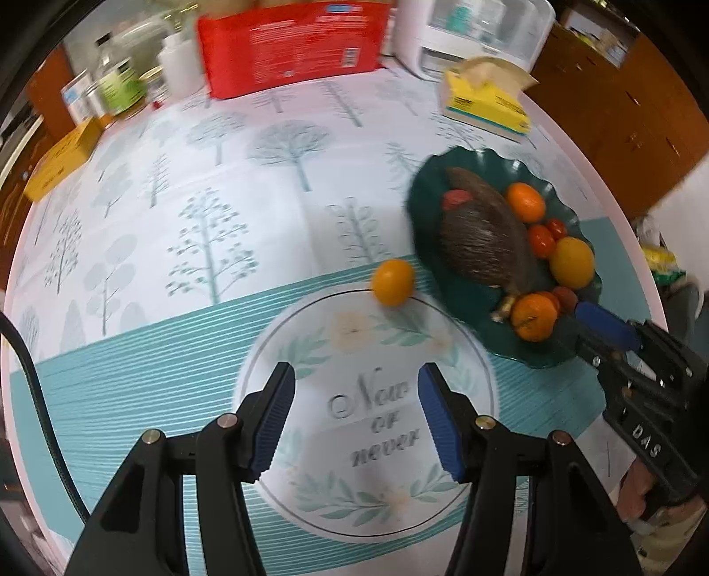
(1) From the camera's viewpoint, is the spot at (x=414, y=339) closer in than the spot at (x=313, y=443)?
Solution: no
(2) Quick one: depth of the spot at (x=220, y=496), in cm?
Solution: 4.7 cm
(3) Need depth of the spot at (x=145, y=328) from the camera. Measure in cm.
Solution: 17.9 cm
